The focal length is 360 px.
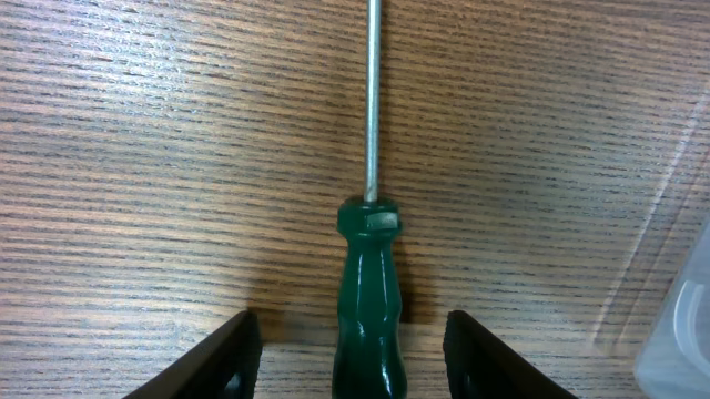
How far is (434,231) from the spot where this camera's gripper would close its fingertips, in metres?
0.034

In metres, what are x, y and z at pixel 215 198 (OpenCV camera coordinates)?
(-0.035, 0.000, 0.090)

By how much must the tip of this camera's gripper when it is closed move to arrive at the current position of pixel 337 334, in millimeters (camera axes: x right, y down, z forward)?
(-4, 4, 6)

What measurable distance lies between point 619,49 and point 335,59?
0.072 m

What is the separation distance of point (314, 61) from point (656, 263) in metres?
0.112

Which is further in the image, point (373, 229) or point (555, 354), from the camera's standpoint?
point (555, 354)

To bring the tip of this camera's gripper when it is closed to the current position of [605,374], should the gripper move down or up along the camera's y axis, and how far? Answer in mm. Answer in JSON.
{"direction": "down", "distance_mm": 21}

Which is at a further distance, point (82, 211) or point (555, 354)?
point (555, 354)

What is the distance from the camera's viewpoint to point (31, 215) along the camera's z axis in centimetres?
8.7

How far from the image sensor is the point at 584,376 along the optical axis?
112 mm

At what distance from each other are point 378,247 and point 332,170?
23 mm

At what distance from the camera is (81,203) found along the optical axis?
8.8 cm

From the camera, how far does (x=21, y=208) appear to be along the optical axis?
8.7cm

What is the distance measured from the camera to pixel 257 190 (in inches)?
3.56

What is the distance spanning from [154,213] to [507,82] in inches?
3.70

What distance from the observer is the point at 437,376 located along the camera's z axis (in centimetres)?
10.7

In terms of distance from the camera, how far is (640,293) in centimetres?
10.7

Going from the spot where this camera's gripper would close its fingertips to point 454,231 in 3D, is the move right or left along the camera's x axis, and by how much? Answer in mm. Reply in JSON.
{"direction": "right", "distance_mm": 27}

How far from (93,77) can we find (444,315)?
10.7 cm

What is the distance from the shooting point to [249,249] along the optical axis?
9.4 cm

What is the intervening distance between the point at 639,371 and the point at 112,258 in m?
0.159

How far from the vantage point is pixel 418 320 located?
10.2 cm

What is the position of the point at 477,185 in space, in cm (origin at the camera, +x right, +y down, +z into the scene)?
(3.2, -0.4, 9.5)

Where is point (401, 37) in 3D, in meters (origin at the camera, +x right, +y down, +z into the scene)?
(0.010, -0.039, 0.085)
